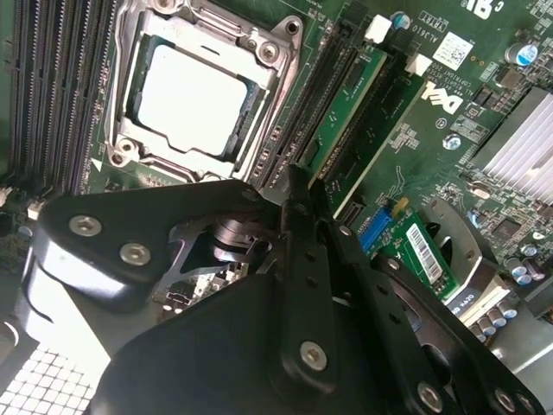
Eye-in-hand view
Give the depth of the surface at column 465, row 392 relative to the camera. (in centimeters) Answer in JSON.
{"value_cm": 8.5}
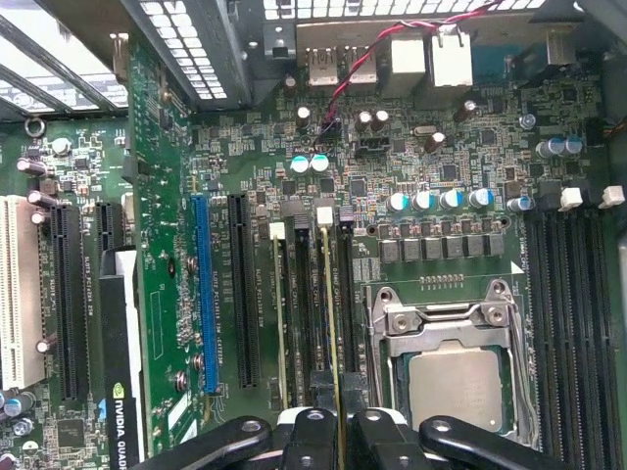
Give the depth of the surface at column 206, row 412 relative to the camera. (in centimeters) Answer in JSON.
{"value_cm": 17.3}
